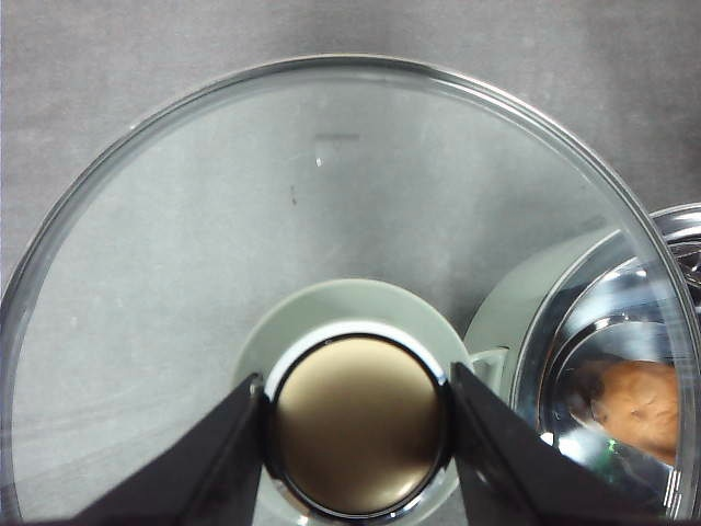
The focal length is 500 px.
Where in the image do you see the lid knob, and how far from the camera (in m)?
(359,438), 0.102 m

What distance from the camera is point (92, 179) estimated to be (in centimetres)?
16.9

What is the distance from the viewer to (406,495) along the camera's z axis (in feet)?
0.33

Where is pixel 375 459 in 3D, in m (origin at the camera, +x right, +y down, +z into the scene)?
(0.002, 0.040, 0.101)

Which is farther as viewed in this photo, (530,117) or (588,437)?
(588,437)

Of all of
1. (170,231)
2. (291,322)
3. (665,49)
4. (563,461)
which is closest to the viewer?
(563,461)

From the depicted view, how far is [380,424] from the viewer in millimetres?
103

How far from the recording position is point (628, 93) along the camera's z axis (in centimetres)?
42.0

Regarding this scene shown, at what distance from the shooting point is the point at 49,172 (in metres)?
0.40

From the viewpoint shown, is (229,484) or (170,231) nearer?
(229,484)

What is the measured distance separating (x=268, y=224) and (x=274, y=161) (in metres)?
0.05

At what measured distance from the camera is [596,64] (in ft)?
1.39

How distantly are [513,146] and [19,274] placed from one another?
356 millimetres

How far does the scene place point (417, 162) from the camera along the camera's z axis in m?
0.41

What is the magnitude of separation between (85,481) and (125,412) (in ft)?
0.18

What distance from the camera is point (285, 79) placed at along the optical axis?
0.578 feet

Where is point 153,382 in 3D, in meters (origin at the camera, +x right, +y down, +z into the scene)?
(-0.158, 0.091, 0.376)

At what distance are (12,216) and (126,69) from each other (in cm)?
15.0
